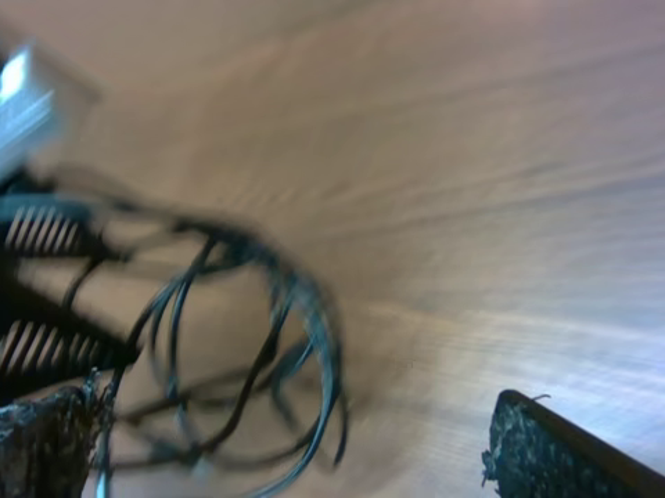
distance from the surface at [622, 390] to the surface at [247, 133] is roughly 0.47 m
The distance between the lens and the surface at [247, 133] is 0.57 m.
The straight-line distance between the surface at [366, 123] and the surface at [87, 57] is 0.57 m.
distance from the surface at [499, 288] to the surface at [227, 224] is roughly 0.31 m
